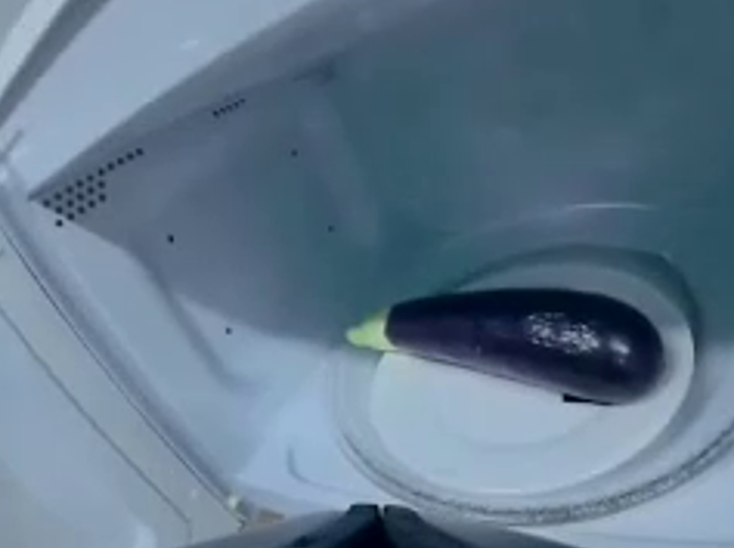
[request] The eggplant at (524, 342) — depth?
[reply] 19.9 cm
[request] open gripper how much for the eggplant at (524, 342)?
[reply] 4.1 cm
